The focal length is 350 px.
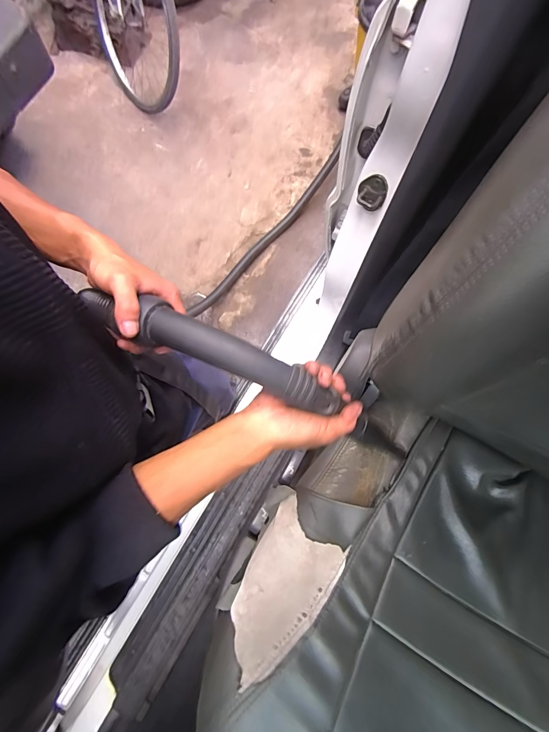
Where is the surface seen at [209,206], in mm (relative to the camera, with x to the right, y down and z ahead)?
(-318, -787, 1713)

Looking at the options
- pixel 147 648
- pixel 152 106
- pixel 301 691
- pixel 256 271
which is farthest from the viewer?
pixel 152 106

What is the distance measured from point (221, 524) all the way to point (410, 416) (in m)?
0.44

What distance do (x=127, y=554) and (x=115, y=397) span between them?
0.15 metres

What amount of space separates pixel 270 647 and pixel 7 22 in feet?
5.41

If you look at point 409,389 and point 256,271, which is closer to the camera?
point 409,389

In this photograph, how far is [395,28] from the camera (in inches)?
15.05

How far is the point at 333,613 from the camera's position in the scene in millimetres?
390

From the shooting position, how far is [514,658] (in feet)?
1.33

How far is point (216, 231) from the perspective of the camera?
1.69 m

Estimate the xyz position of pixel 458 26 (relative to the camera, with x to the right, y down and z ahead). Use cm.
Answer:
(15.7, -29.1, 29.5)

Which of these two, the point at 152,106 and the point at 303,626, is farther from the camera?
the point at 152,106

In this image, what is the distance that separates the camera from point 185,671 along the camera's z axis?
0.68 metres

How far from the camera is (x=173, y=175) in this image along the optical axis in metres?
1.75

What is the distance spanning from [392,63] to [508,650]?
28.33 inches

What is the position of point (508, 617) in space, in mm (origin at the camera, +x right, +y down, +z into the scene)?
(280, 300, 424)

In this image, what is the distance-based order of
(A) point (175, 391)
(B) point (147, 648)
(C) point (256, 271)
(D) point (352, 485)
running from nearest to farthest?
1. (D) point (352, 485)
2. (A) point (175, 391)
3. (B) point (147, 648)
4. (C) point (256, 271)

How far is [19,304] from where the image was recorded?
0.24 metres

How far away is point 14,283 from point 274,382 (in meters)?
0.20

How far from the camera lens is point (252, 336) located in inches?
58.64

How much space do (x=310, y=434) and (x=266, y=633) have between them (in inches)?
8.92

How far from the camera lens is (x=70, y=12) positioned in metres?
1.90
